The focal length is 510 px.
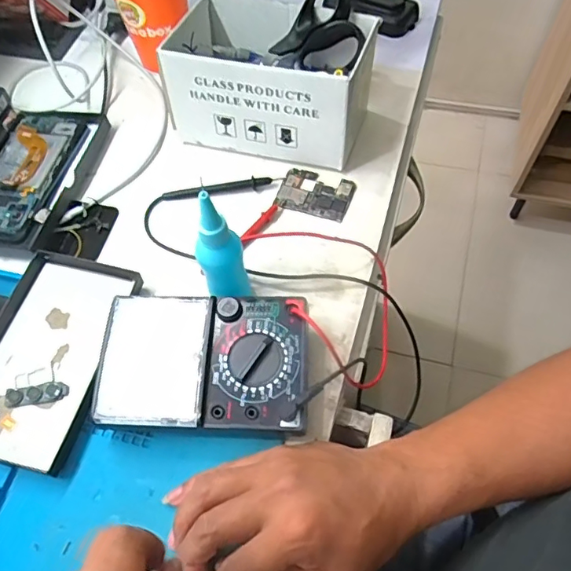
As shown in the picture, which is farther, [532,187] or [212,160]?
[532,187]

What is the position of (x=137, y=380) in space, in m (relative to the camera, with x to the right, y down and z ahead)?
(-0.106, 0.068, 0.359)

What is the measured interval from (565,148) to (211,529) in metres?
1.235

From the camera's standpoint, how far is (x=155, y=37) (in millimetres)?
557

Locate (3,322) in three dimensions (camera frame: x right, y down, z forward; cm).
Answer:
(-23.6, 3.1, 42.1)

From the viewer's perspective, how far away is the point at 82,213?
0.494 meters

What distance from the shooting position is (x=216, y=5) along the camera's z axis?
52.2 centimetres

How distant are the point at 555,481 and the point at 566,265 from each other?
1.120 m

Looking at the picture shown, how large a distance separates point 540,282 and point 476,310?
0.173 metres

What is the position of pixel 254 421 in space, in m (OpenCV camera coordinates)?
(-0.021, 0.092, 0.341)

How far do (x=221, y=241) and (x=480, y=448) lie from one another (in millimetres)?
224

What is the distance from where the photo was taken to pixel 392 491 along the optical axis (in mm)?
315

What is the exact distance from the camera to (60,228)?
480mm

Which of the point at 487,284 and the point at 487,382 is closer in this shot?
the point at 487,382

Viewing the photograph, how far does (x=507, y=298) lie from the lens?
4.375 ft

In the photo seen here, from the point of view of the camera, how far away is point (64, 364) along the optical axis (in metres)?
0.399

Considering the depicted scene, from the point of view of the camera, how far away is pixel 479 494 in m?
0.331

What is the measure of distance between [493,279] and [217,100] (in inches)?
42.10

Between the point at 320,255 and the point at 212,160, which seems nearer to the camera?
the point at 320,255

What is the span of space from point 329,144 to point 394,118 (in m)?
0.105

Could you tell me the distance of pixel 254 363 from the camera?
359 mm

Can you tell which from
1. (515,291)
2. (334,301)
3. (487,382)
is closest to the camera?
(334,301)

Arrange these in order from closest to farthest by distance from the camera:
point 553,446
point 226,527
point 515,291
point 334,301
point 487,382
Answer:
point 226,527 < point 553,446 < point 334,301 < point 487,382 < point 515,291
